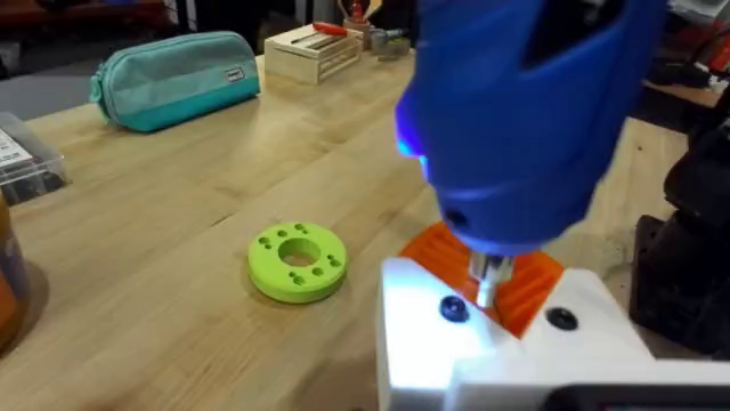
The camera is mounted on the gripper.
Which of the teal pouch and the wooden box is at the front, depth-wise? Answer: teal pouch
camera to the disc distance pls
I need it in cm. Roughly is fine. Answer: 38
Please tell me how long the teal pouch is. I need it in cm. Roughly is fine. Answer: 22
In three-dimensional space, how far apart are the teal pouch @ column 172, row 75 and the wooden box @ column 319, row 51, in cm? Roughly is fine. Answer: 26
